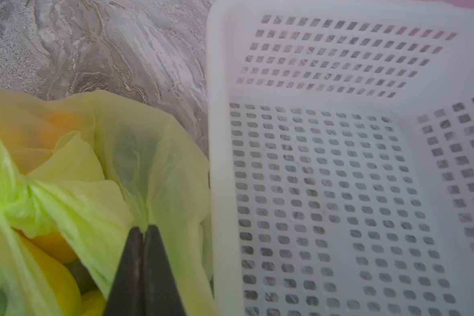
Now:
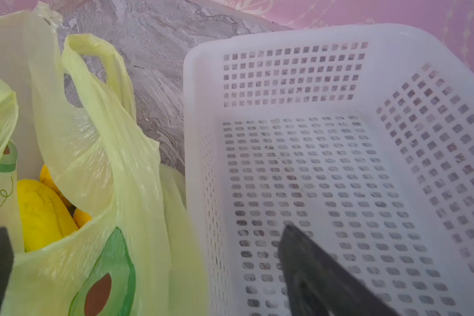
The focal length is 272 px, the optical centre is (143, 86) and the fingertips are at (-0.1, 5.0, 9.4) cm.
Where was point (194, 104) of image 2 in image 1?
[220, 83]
